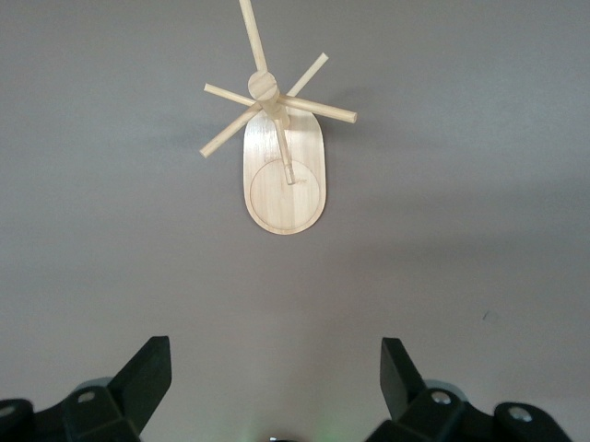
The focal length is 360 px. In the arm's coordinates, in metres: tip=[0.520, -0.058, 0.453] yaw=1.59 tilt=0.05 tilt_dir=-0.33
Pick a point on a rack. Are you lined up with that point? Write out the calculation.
Rack: pixel (281, 147)
Spot straight below the gripper: (296, 225)
Offset right in the picture ≈ -0.013 m
Offset up in the picture ≈ 0.117 m
Picture right, in the arm's axes = (cos(yaw), sin(yaw)) = (cos(1.59), sin(1.59)) = (-0.019, 1.000)
Picture up, in the arm's axes = (-sin(yaw), cos(yaw)) = (-1.000, -0.019)
Move = offset right × picture right + offset up × picture up = -0.013 × (-0.019, 1.000) + 0.117 × (-1.000, -0.019) = (-0.117, -0.015) m
Target = tip + move = (0.520, -0.058) + (-0.117, -0.015) = (0.403, -0.073) m
Distance to move = √((-0.117)² + (-0.015)²) = 0.118 m
Lined up (within 0.02 m)? 0.118 ≥ 0.02, so no
